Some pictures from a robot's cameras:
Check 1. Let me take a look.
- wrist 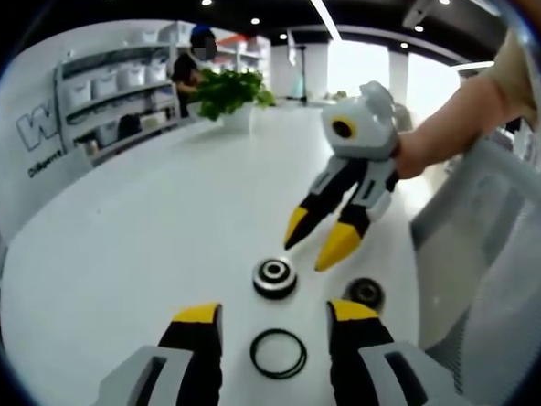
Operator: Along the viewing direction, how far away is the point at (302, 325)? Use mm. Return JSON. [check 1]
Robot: {"estimate_mm": 148}
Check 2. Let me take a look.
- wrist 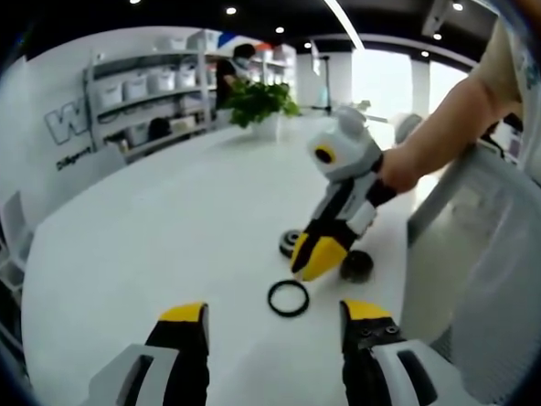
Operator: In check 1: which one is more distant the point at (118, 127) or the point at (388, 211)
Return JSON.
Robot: {"estimate": "point at (118, 127)"}
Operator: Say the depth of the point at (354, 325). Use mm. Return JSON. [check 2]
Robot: {"estimate_mm": 74}
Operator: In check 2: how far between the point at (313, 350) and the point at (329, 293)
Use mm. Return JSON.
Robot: {"estimate_mm": 71}
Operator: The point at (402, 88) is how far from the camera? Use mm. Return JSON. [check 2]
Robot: {"estimate_mm": 3433}
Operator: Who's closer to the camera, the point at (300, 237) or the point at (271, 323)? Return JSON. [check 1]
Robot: {"estimate": "point at (271, 323)"}
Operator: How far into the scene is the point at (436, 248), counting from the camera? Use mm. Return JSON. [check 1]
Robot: {"estimate_mm": 202}
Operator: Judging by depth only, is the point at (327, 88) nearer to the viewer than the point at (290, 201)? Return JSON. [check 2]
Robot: {"estimate": false}
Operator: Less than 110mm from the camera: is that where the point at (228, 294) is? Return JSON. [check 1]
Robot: {"estimate": false}
